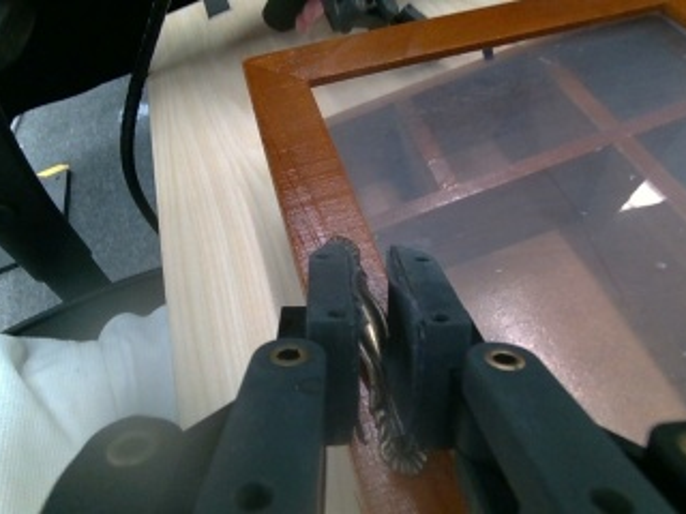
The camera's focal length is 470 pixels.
[INFO] the spot at pixel x=491, y=225 depth (from camera) (inches): 7.3
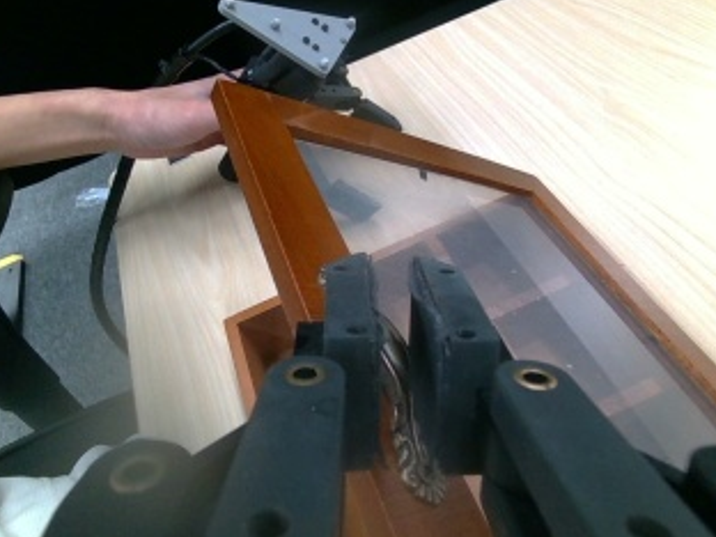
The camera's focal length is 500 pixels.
[INFO] the spot at pixel x=675, y=115 depth (from camera) (inches): 15.1
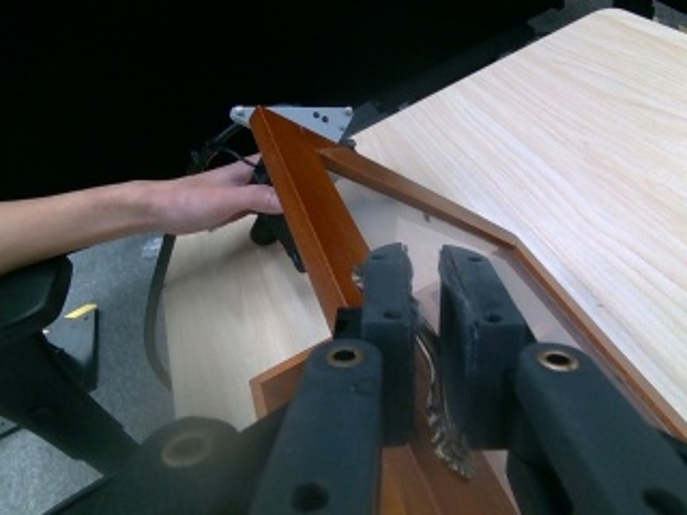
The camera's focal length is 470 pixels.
[INFO] the spot at pixel x=512, y=59 depth (from camera) (inches): 21.0
